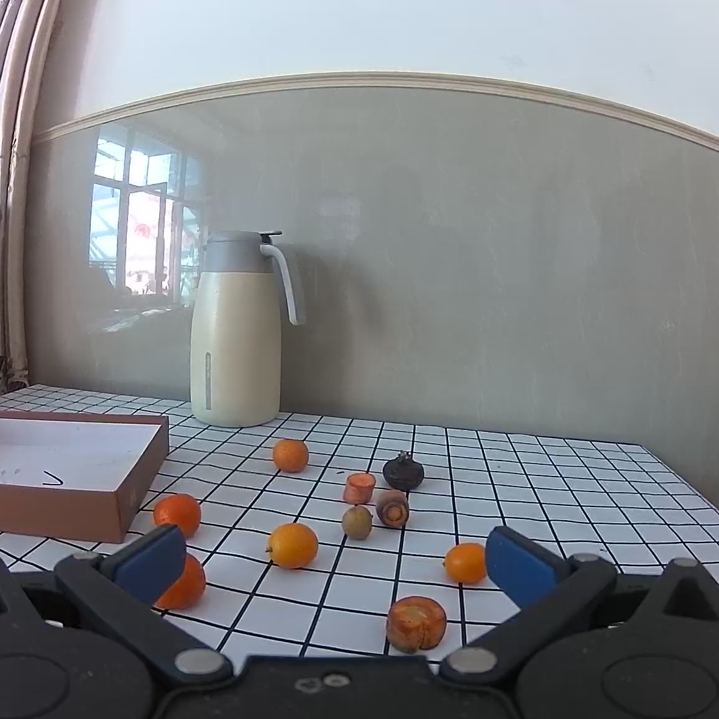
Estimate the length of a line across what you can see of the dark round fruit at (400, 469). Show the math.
Real size ≈ 4.0 cm
Endpoints: (390, 459), (417, 486)
Size in the image = √((417 − 390)² + (486 − 459)²) = 38 px
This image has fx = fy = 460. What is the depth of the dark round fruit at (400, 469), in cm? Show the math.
Depth = focal length × real size / size in the image = 460 × 4.0 / 38 = 48.4 cm
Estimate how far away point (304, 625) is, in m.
0.27
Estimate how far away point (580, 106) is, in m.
0.55
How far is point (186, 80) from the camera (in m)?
0.67
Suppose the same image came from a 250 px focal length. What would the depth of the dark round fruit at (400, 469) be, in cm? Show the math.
Depth = focal length × real size / size in the image = 250 × 4.0 / 38 = 26.3 cm
